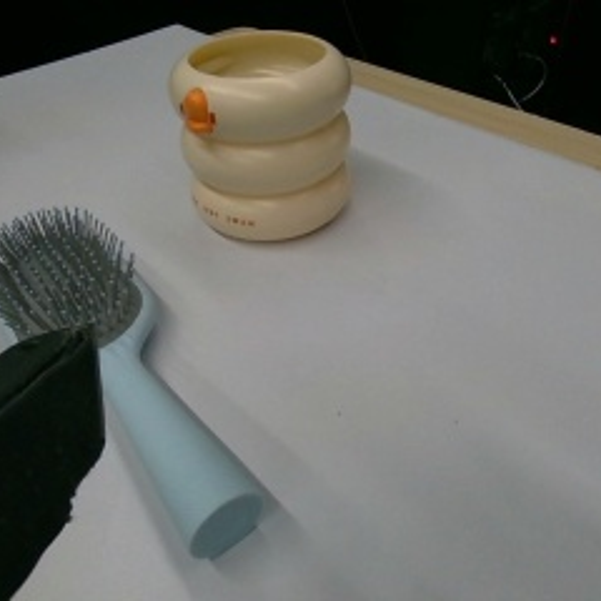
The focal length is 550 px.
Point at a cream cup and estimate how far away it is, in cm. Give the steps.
Location: (259, 83)
Opposite edges: (169, 86), (349, 86)
Span in pixels = 349 - 169 = 180 px
Physical span ≈ 9.7 cm
Depth = focal length * physical span / span in pixels = 550 * 9.7 / 180 = 29.6 cm
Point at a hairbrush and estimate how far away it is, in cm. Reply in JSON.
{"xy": [53, 269], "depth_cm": 28.7}
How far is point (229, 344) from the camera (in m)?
0.28
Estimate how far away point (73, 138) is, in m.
0.46
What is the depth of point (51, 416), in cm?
7.1
